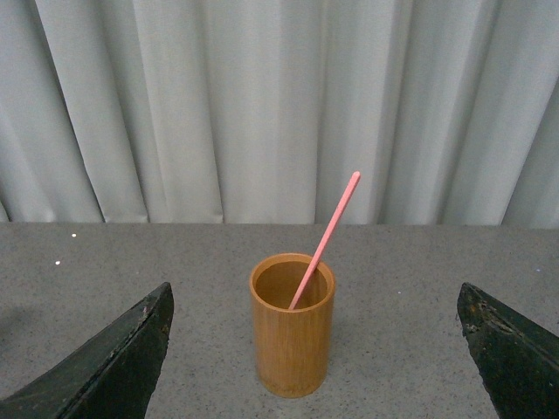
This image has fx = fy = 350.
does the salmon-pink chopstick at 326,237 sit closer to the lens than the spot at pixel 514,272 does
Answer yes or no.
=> yes
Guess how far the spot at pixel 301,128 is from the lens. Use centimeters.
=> about 55.1 cm
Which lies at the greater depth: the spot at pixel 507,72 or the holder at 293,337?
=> the spot at pixel 507,72
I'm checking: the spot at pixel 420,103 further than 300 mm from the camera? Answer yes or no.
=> yes
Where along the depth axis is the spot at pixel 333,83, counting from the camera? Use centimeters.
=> about 55.2 cm
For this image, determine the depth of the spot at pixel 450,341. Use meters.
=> about 0.416 m
